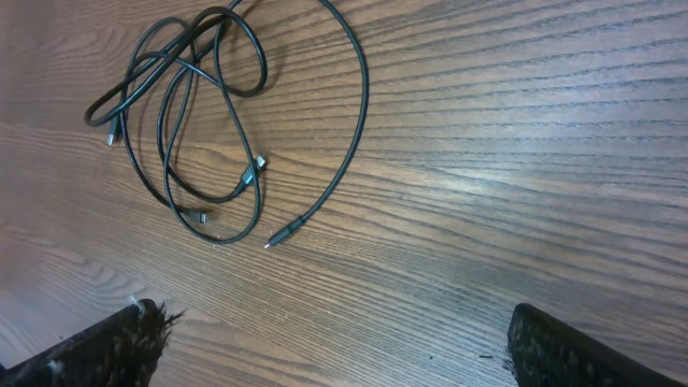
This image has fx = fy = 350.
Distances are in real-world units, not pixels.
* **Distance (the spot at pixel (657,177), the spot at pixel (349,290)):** 18.8 centimeters.
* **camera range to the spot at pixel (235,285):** 31.4 centimeters.
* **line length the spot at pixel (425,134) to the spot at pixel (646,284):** 13.7 centimeters.
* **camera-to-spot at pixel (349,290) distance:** 25.5 centimeters.
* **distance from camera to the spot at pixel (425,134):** 22.2 centimeters.
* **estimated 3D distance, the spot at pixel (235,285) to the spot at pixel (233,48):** 21.0 centimeters.
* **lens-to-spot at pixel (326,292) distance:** 26.5 centimeters.
